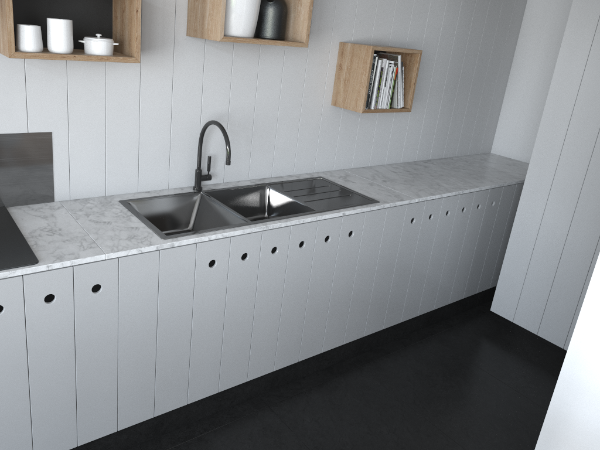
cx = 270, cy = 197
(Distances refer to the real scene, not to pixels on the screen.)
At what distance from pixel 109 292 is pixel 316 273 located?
100 centimetres

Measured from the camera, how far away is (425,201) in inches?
109

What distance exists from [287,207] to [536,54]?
7.89 ft

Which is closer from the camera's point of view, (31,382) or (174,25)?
(31,382)

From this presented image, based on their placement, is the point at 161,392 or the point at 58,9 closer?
the point at 58,9

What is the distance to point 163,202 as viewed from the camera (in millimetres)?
2350

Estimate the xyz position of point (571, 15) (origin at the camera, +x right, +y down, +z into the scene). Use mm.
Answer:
(1567, -947, 2697)

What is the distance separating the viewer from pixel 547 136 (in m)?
2.86

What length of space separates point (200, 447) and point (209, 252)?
832 millimetres

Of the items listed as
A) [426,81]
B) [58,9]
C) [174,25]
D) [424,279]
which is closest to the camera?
[58,9]

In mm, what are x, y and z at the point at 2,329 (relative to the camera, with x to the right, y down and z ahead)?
(-840, 416, 1628)

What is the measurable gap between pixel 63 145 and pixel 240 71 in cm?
89

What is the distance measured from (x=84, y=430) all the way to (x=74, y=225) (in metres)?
0.76

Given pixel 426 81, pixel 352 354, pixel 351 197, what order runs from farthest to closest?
pixel 426 81
pixel 352 354
pixel 351 197

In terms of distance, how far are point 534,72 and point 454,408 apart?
2.49 meters

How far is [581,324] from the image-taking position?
1.67m

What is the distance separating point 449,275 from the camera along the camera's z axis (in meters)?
3.16

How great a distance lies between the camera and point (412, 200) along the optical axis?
2691mm

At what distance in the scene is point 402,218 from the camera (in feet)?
8.83

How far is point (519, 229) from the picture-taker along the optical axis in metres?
3.05

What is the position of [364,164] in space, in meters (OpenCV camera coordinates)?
(0.59, -0.20, 3.25)

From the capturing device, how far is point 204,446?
2147 mm

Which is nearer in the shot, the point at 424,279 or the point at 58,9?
the point at 58,9
